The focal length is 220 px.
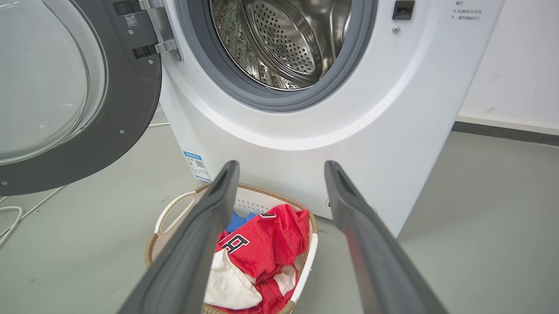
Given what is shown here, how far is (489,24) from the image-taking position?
0.221 meters

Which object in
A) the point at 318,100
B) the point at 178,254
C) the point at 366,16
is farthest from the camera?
the point at 318,100

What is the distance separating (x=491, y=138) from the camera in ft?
2.611

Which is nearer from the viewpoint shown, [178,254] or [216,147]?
[178,254]

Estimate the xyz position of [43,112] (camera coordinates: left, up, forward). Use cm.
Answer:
(39.4, 7.1, 34.7)

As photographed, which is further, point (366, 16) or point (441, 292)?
point (441, 292)

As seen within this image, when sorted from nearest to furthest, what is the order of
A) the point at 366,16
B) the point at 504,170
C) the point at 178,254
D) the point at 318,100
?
the point at 178,254
the point at 366,16
the point at 318,100
the point at 504,170

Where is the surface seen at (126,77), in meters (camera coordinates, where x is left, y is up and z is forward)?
(0.283, 0.144, 0.400)

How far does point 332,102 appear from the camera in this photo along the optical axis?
1.235 feet

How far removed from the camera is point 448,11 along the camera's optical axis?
231 mm

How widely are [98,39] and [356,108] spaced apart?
446mm

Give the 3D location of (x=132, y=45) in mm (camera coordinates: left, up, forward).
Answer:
(264, 199, 386)

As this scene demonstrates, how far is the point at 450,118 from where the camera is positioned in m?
0.296

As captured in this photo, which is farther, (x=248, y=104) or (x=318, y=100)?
(x=248, y=104)

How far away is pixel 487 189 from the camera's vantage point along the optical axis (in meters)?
0.614

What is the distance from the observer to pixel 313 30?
658 mm

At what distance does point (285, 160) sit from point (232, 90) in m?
0.189

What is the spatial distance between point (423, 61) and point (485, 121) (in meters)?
0.785

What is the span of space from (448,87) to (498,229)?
0.496 meters

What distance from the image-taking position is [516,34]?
608 mm

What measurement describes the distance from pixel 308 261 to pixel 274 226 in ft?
0.373

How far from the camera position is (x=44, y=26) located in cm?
29.7

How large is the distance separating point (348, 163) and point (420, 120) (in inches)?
5.65
